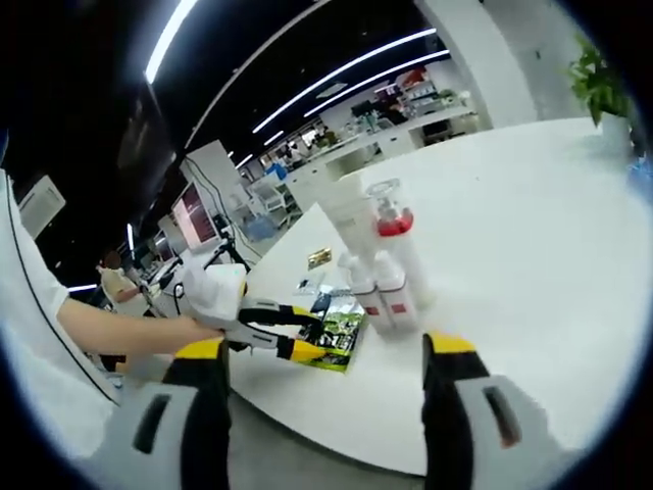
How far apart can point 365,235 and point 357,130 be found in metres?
4.886

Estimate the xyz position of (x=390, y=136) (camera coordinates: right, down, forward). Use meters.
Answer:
(0.729, -1.197, 2.088)

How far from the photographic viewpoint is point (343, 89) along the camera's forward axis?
4.339m

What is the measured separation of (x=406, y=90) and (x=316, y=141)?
263.0 cm

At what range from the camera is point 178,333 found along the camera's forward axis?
0.718 ft

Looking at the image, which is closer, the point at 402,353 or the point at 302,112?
the point at 402,353

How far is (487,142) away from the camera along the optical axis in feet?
1.949

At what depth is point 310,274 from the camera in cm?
48.3

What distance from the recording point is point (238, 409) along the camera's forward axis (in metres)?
0.241

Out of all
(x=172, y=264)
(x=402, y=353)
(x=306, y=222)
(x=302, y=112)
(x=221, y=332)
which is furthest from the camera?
(x=302, y=112)

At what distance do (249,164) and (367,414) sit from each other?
578.6 centimetres

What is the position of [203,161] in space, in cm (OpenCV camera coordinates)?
(-267.6, -181.4, 393.4)

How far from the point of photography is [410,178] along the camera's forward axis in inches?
26.37

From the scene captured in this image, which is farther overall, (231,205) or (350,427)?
(231,205)

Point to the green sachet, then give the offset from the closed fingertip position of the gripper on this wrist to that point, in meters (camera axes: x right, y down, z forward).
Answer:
(341, 329), offset (0.013, 0.070, 0.168)

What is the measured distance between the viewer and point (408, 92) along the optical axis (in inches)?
151.22

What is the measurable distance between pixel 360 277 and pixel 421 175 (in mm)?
578

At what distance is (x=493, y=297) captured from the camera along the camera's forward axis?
196 millimetres
